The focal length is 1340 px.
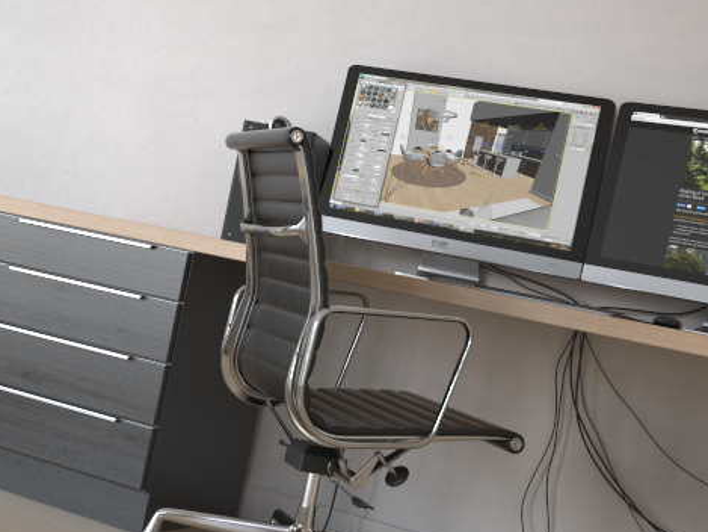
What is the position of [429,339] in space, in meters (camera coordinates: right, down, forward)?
(0.20, 0.19, 3.62)

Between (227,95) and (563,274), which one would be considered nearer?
(563,274)

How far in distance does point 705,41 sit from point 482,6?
599 millimetres

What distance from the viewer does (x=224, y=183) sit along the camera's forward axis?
12.8 ft

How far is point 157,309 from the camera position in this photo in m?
3.27

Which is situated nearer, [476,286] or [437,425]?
[437,425]

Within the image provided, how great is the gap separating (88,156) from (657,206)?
1.77 metres

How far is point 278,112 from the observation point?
152 inches

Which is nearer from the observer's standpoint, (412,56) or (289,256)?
(289,256)

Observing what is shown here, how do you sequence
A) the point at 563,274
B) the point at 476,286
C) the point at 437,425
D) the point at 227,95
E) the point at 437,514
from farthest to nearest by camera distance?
1. the point at 227,95
2. the point at 437,514
3. the point at 563,274
4. the point at 476,286
5. the point at 437,425

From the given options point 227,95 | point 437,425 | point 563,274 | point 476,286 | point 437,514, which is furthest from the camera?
point 227,95

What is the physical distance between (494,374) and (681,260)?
23.3 inches

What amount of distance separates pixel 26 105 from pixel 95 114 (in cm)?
27

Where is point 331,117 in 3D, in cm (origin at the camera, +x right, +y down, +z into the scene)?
(-6, -42, 379)

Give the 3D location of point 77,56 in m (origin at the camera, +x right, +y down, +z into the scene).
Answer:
(-0.87, -0.66, 4.15)

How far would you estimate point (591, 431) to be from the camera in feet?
11.3

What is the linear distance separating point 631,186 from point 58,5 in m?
1.95

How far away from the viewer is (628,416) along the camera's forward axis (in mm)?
3401

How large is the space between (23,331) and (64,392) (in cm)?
20

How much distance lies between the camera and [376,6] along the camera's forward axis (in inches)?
148

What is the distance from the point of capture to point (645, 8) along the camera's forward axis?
11.4ft

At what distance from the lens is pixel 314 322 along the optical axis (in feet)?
8.52

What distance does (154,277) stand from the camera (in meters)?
3.28
